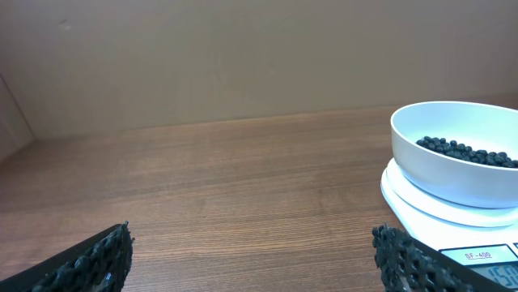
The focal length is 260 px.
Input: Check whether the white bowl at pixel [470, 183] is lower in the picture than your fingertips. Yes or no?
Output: No.
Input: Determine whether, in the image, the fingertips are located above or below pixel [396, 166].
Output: In the image, the fingertips are below pixel [396, 166].
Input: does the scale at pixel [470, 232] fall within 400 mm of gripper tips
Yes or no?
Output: yes
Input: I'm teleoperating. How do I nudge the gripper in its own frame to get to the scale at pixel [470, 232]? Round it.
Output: It's 8 in to the right, 5 in down and 5 in forward.
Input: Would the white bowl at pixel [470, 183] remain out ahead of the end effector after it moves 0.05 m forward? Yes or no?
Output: yes
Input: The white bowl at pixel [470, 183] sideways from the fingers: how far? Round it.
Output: Something like 8 in to the right.
